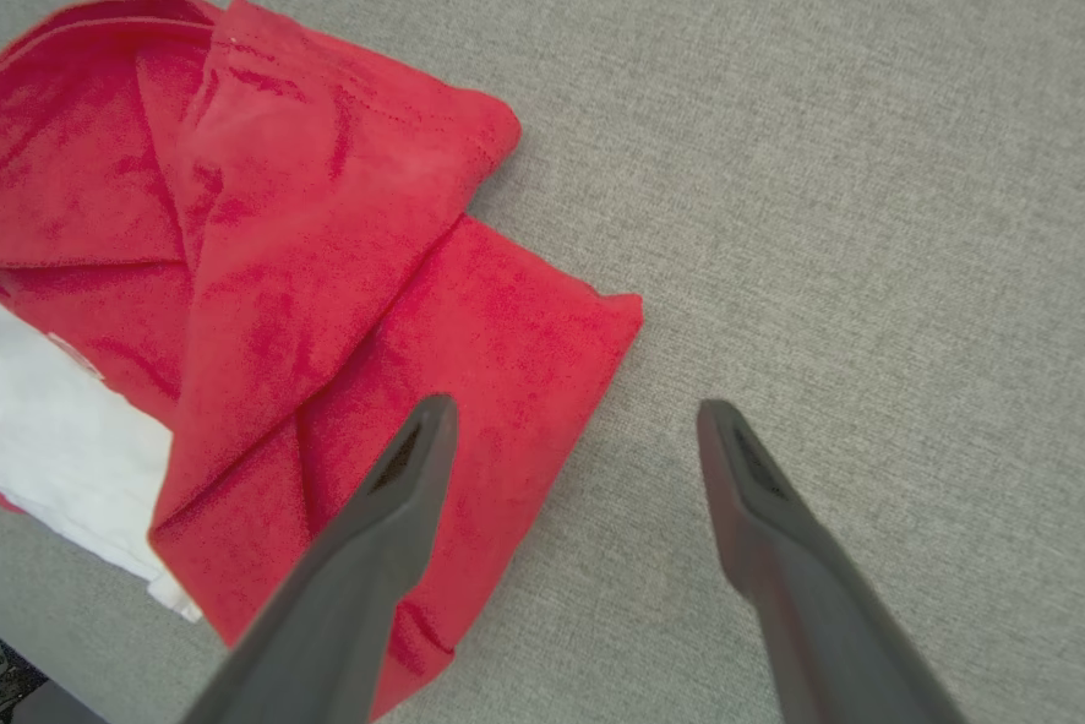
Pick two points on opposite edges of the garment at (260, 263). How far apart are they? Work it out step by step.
Actual size ≈ 20.6 cm
Edge pixels: (32, 29), (522, 533)
Size in pixels = √((522 − 32)² + (533 − 29)²) = 703 px
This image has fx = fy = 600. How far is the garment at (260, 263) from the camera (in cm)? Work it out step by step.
Distance = focal length × actual size / size in pixels = 600 × 20.6 / 703 = 17.6 cm
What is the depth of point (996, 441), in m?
0.168
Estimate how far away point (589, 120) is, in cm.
19.5
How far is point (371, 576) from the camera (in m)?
0.074
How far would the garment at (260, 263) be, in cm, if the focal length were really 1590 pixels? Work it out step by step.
Distance = focal length × actual size / size in pixels = 1590 × 20.6 / 703 = 46.6 cm
